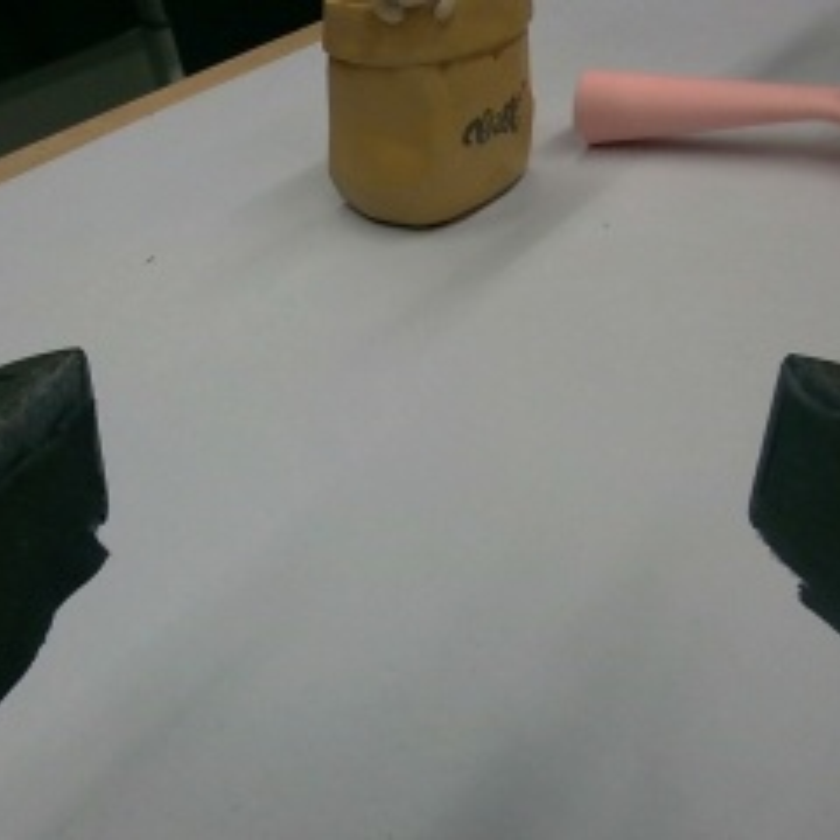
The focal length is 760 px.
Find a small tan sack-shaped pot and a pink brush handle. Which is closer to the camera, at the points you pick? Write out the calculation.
Small tan sack-shaped pot: pixel (425, 71), depth: about 25.6 cm
Pink brush handle: pixel (631, 106), depth: about 30.8 cm
Depths: 25.6 < 30.8
Closer: small tan sack-shaped pot
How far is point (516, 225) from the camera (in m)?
0.29
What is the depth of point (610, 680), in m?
0.15
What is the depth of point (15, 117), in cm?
161.6
